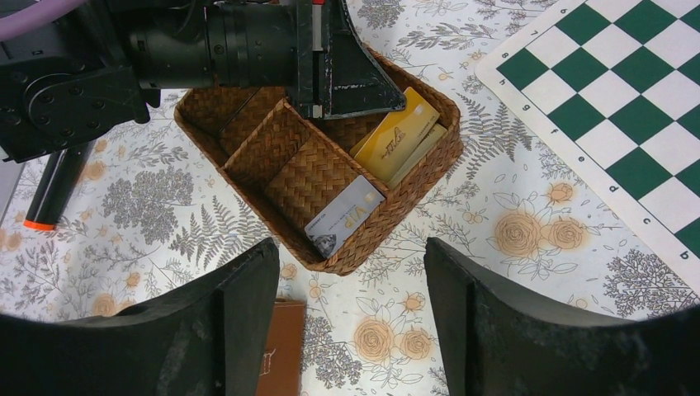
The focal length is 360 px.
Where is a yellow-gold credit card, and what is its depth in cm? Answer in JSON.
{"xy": [392, 142], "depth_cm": 34.7}
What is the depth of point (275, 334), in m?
0.341
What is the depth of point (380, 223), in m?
0.321
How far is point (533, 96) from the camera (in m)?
0.361
